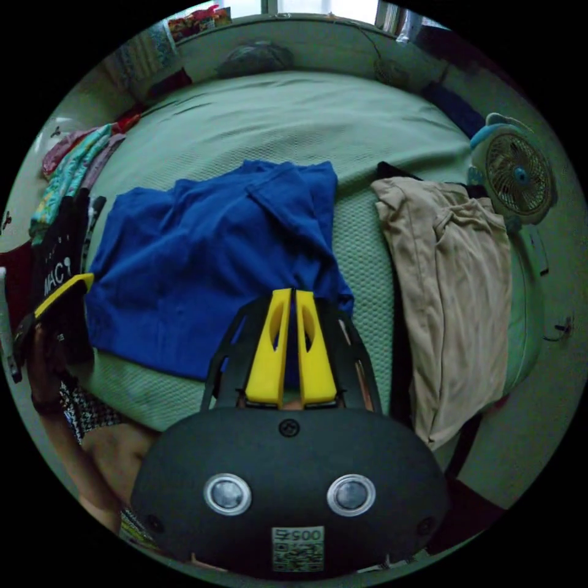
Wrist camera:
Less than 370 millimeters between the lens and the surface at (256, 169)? Yes.
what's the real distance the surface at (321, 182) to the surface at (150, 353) 370 millimeters.
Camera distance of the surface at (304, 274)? 209 millimeters.
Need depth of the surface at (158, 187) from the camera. 250 millimeters.
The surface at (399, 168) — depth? 211 millimeters.
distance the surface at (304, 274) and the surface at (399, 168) 253 millimeters.
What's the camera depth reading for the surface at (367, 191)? 236 millimeters.
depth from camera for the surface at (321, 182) 216 millimeters.
